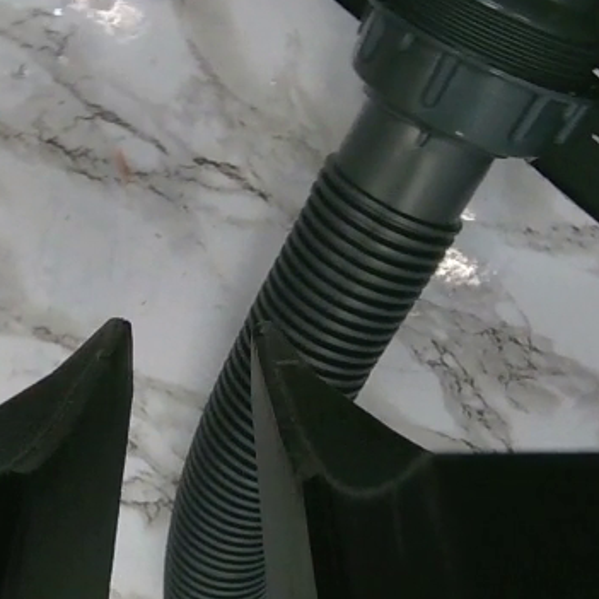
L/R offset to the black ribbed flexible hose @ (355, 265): Right by 1.8 inches
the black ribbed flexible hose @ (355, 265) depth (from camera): 7.5 inches
